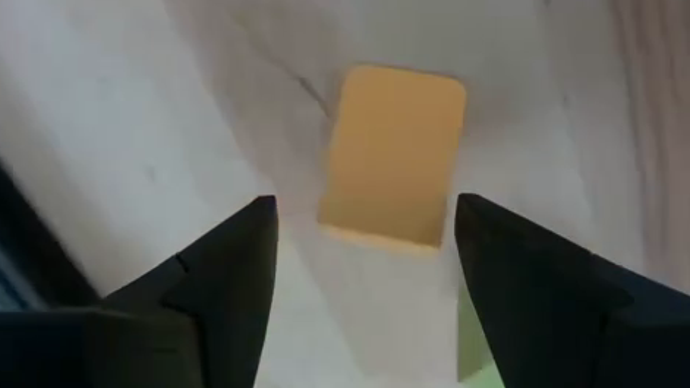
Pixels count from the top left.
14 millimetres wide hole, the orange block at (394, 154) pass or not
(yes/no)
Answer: No.
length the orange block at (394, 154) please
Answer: I make the orange block at (394, 154) about 46 millimetres.
